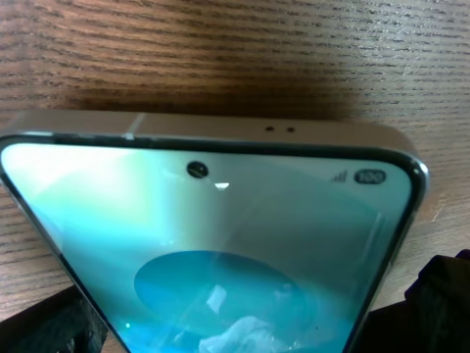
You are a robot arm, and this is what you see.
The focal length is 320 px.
How close are the fingertips to the phone, distance-wise? Report lengths in cm. Digits only.
4.3
